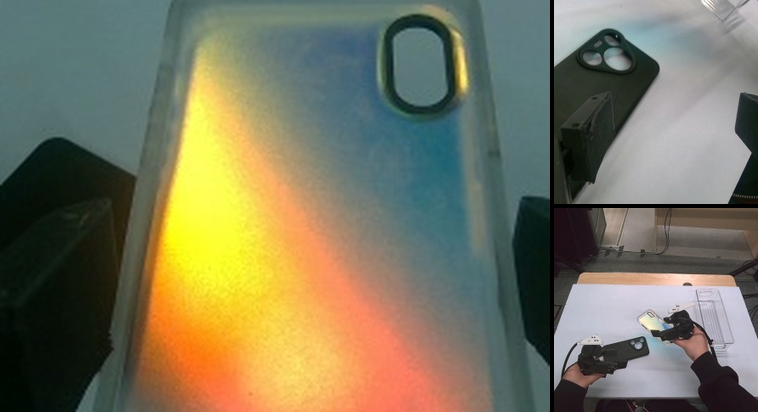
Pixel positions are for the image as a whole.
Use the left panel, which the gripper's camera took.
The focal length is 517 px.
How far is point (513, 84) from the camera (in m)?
0.23
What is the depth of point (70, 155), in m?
0.26
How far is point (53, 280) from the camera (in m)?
0.07
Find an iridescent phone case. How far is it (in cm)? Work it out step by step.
Pixel: (309, 311)
Opposite edges: (129, 247), (508, 247)
Apparent span = 508 - 129 = 379 px
Physical span ≈ 6.9 cm
Distance from the camera = focal length · physical span / apparent span = 517 · 6.9 / 379 = 9.4 cm
